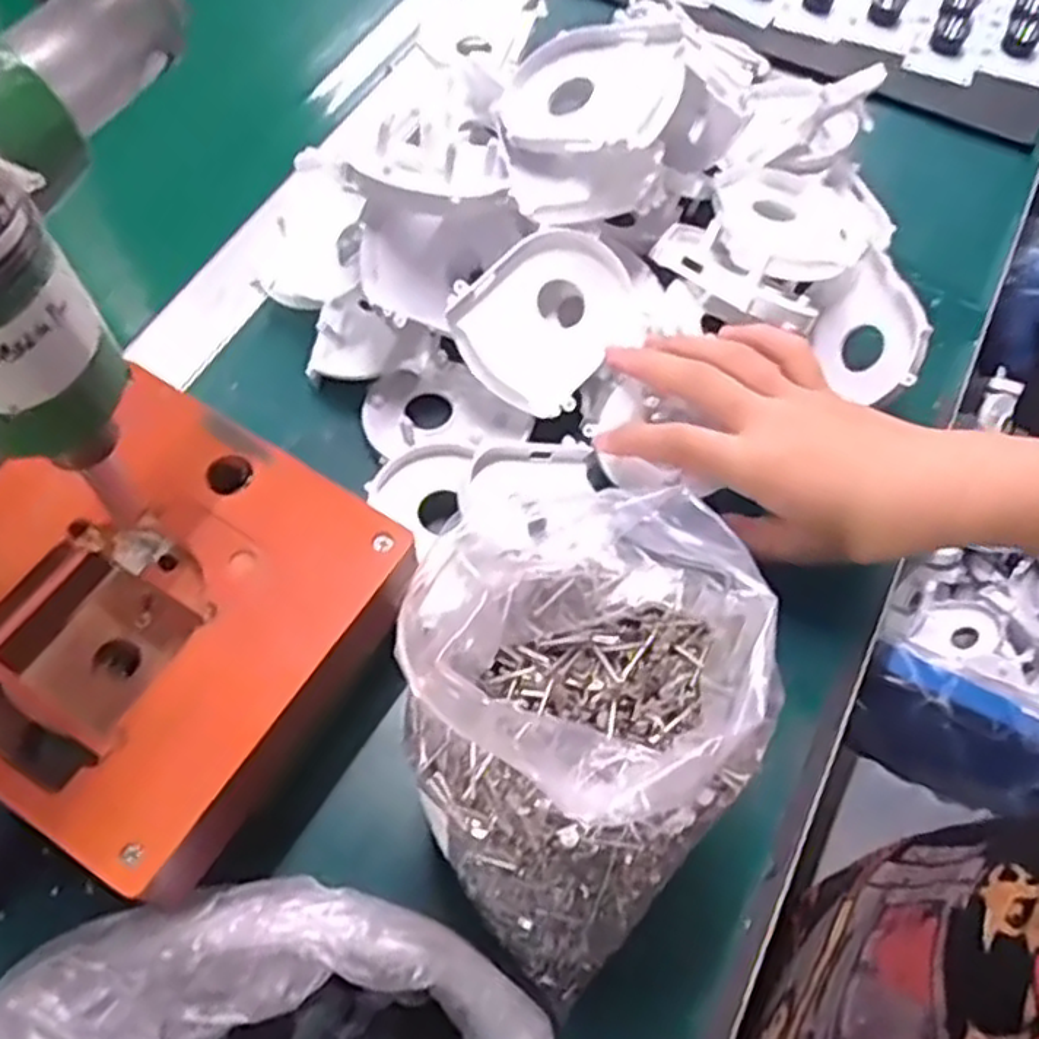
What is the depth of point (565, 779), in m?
0.234
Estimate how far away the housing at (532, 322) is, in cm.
40.9
